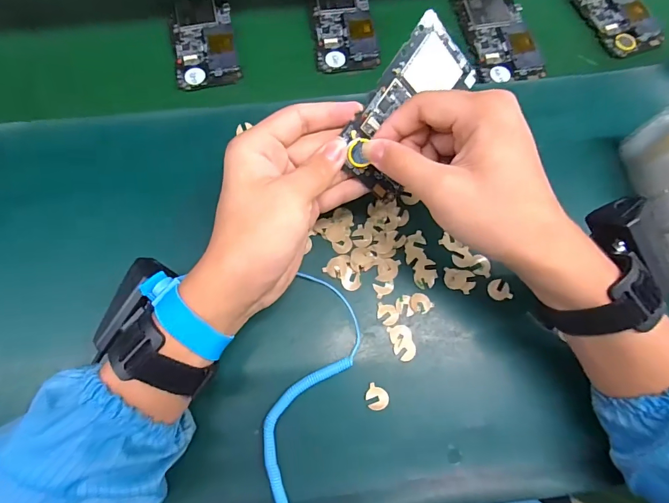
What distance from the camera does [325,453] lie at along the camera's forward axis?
294mm

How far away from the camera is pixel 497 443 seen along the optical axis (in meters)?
0.31

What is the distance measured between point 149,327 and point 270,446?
0.433 ft

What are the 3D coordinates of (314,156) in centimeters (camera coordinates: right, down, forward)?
(-1.4, -6.6, 27.0)

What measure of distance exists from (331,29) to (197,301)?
1.090 ft

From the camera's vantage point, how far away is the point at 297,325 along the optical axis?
12.56 inches

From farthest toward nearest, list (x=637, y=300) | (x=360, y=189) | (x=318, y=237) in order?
1. (x=318, y=237)
2. (x=360, y=189)
3. (x=637, y=300)

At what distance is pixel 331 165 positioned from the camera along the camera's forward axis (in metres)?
0.26

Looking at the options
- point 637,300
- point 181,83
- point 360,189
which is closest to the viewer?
point 637,300

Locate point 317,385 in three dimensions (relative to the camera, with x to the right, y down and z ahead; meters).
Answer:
(-0.014, 0.106, 0.307)

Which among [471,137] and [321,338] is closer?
[471,137]

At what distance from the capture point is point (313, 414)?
0.30 metres

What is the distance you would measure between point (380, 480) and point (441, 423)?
6.3 cm

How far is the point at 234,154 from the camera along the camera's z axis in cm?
24.0

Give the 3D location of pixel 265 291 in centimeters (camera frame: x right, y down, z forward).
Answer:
(-4.4, 2.5, 24.8)

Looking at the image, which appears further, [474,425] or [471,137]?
[474,425]

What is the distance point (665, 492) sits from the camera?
0.26 meters

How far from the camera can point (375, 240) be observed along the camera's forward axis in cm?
34.1

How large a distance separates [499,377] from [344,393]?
0.13 m

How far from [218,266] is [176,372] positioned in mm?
72

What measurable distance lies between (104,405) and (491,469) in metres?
0.28

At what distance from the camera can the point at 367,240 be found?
0.34 m

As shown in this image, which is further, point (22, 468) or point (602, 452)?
point (602, 452)
